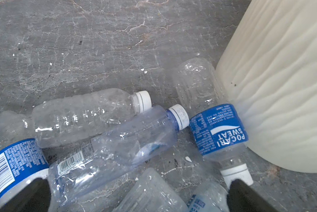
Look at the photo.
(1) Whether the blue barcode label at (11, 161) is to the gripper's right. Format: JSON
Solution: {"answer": false}
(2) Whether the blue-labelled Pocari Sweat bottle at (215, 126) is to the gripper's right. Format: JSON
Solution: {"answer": true}
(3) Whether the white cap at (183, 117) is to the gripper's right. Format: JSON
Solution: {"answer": true}
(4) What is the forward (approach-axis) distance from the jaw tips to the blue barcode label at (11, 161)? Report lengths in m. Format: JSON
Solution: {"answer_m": 0.086}
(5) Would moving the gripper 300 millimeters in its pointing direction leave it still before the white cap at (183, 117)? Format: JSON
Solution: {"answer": false}
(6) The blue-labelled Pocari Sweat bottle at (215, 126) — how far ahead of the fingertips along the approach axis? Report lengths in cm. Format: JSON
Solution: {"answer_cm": 11.4}
